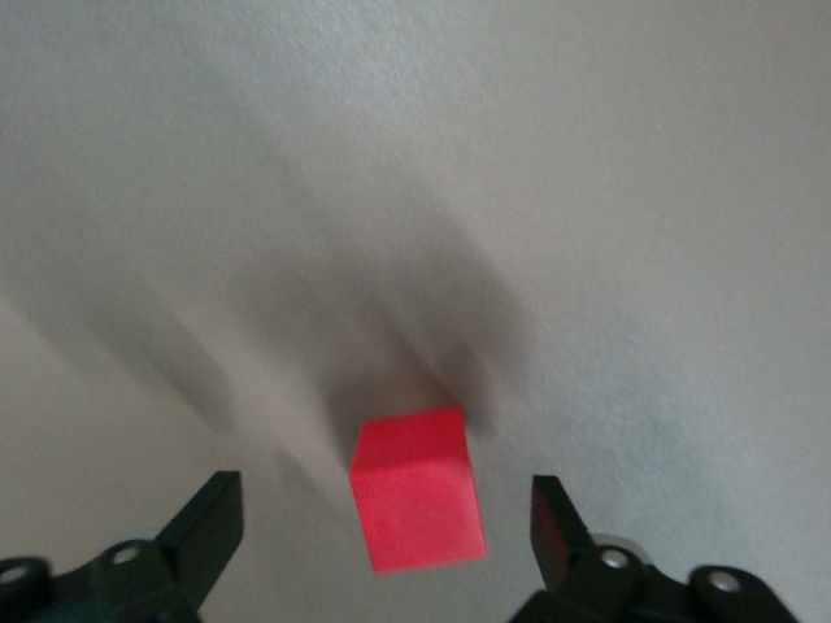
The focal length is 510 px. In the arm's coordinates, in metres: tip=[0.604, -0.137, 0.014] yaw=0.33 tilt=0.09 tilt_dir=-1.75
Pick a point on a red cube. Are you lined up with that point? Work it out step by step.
Red cube: at (410, 474)
Spot straight below the gripper: (387, 507)
Error right in the picture ≈ 0.009 m
Error up in the picture ≈ 0.021 m
Picture right, in the arm's axes = (cos(yaw), sin(yaw)) = (cos(0.33), sin(0.33)) = (0.946, 0.324)
Picture up, in the arm's axes = (-sin(yaw), cos(yaw)) = (-0.324, 0.946)
Move = error right · picture right + error up · picture up = 0.009 · (0.946, 0.324) + 0.021 · (-0.324, 0.946) = (0.002, 0.023) m
Goal = tip + move = (0.604, -0.137) + (0.002, 0.023) = (0.606, -0.114) m
Length of the move = √(0.002² + 0.023²) = 0.023 m
Lined up (within 0.02 m)? 0.023 ≥ 0.02, so no
